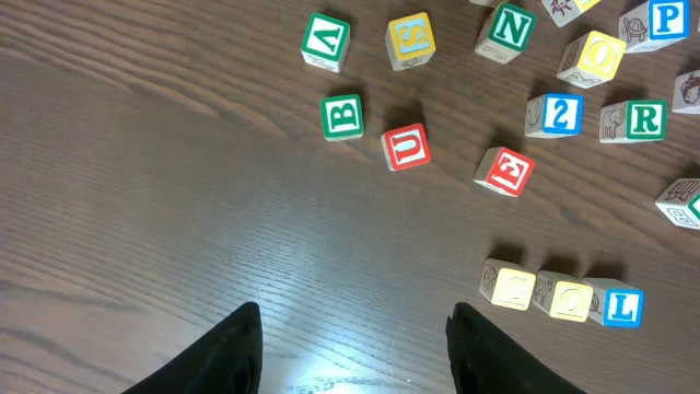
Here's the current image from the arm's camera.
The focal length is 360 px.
Planning a pinch grasp on the red-lettered cube at (504, 171): how wide is it? Answer: 37 millimeters
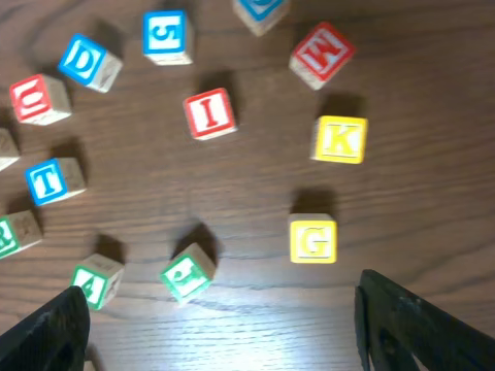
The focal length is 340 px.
Planning a pinch grasp on the yellow cube at (340, 138): how wide is it? Answer: 34 millimeters
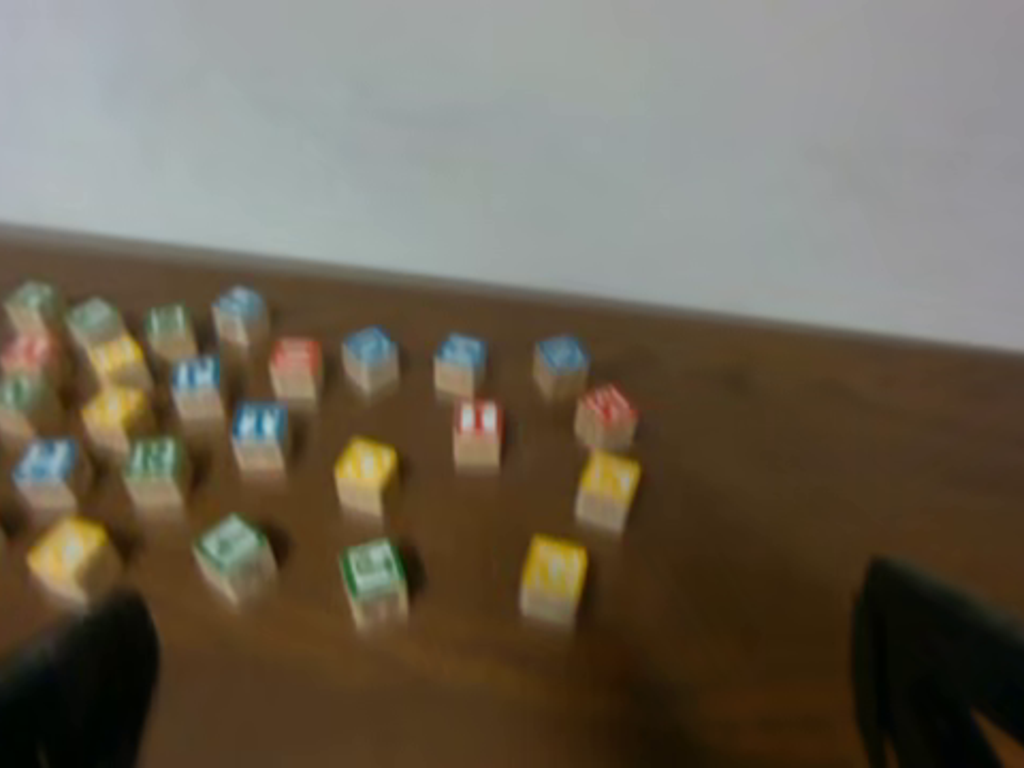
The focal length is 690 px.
Planning a pinch grasp on the yellow block at (557, 557): how wide is it? Answer: 31 millimeters
